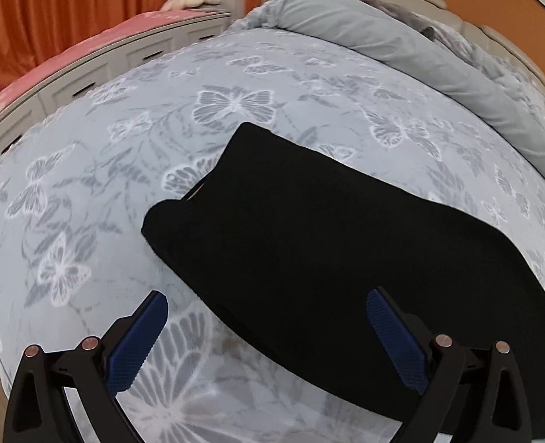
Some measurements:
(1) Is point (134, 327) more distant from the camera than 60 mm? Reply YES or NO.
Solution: YES.
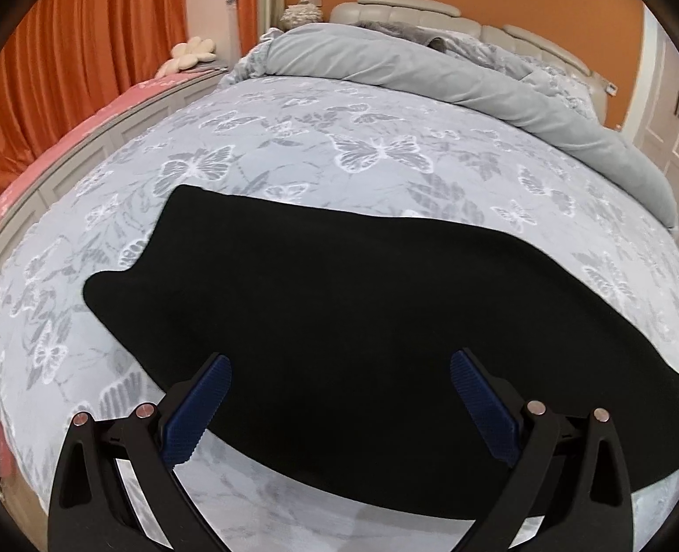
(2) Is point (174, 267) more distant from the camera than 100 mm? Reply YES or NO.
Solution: YES.
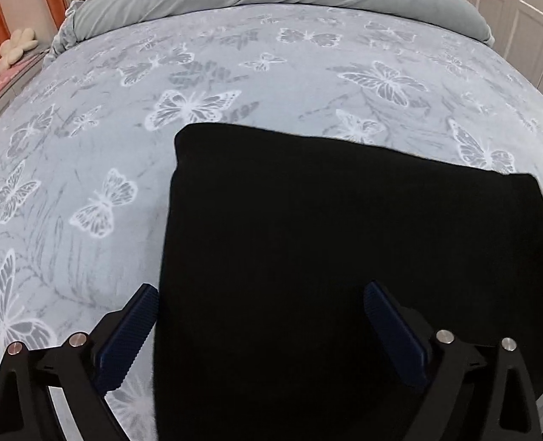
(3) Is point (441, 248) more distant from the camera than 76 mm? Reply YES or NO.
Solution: YES.
